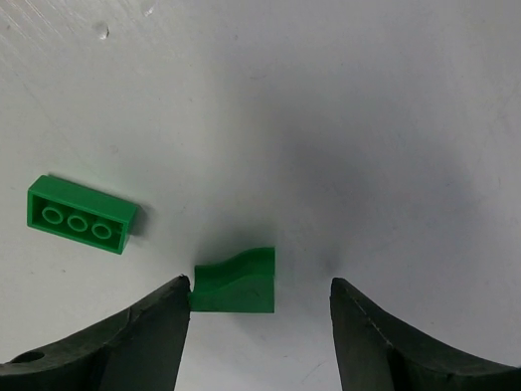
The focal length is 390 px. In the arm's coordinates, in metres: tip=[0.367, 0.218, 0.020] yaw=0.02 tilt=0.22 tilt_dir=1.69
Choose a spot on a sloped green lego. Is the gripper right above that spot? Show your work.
Sloped green lego: at (67, 209)
Spot straight below the gripper: (258, 285)
Gap right in the picture ≈ -0.062 m
Gap up in the picture ≈ 0.036 m
Picture right, in the arm's axes = (cos(yaw), sin(yaw)) = (cos(0.02), sin(0.02)) = (1.000, 0.020)
Picture up, in the arm's axes = (-sin(yaw), cos(yaw)) = (-0.020, 1.000)
Move = gap right × picture right + gap up × picture up = -0.062 × (1.000, 0.020) + 0.036 × (-0.020, 1.000) = (-0.063, 0.035) m
Goal = tip + move = (0.367, 0.218) + (-0.063, 0.035) = (0.304, 0.253) m
Length of the move = √((-0.063)² + 0.035²) = 0.072 m
Lined up (within 0.02 m)? 0.072 ≥ 0.02, so no
